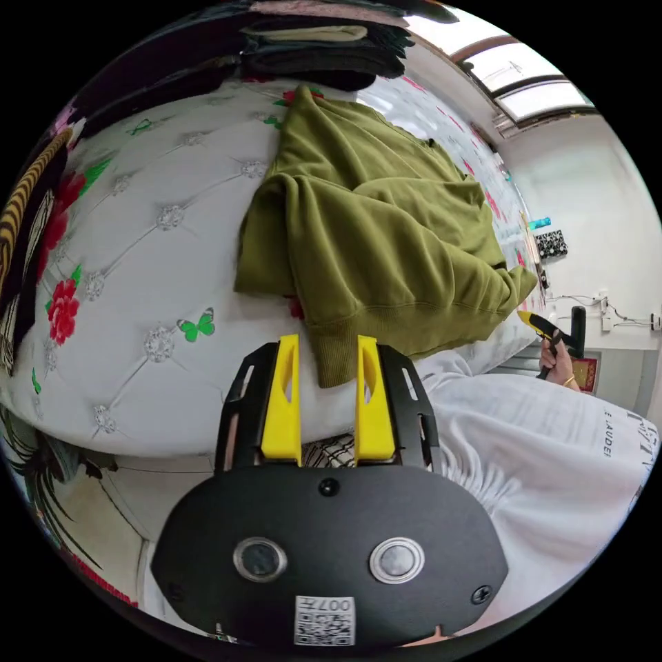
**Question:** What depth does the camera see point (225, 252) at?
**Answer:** Looks like 162 mm.

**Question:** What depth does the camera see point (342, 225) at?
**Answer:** Looks like 152 mm.

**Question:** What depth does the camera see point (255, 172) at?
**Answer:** Looks like 169 mm.

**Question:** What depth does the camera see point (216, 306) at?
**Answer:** Looks like 159 mm.

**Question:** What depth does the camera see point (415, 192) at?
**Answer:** Looks like 233 mm.

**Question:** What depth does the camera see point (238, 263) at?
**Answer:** Looks like 168 mm.

